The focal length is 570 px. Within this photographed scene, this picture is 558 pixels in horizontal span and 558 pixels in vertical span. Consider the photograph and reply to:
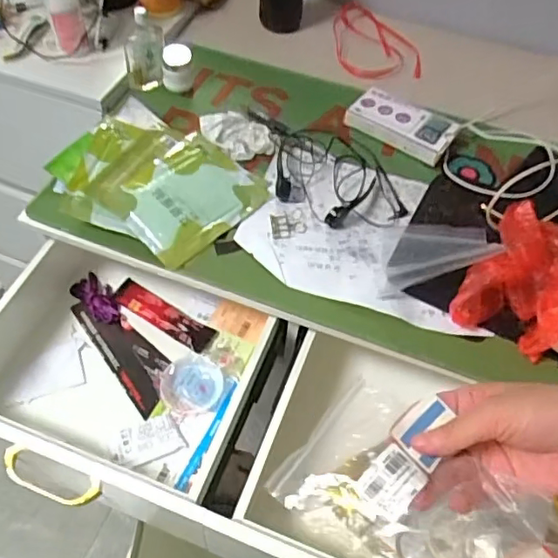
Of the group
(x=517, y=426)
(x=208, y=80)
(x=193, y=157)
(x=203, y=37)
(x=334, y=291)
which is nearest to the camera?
(x=517, y=426)

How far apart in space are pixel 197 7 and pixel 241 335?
21.90 inches

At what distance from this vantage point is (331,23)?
92.4 cm

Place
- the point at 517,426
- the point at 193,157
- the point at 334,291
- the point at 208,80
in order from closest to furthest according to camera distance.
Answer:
the point at 517,426 < the point at 334,291 < the point at 193,157 < the point at 208,80

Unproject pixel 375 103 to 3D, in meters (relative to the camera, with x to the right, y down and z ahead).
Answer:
(0.128, -0.235, 0.773)

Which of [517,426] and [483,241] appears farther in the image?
[483,241]

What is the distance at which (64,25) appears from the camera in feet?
2.540

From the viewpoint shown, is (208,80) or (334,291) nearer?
(334,291)

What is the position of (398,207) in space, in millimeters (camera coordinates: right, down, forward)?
(144, -86, 692)

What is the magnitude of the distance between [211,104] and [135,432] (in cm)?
44.6

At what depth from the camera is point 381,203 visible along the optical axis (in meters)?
0.707

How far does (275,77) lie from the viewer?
0.862 m

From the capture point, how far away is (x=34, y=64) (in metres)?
0.797

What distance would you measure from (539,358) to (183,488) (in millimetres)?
384

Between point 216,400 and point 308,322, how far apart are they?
147 mm

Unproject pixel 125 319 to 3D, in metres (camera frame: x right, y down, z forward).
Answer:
(-0.194, 0.051, 0.709)

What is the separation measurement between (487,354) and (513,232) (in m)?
0.127

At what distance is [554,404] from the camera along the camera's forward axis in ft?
1.081

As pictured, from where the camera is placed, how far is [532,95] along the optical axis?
2.772ft

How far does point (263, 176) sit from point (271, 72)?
23.7 cm

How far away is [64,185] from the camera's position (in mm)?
674

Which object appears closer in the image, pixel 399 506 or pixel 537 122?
pixel 399 506

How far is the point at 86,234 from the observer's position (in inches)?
25.04
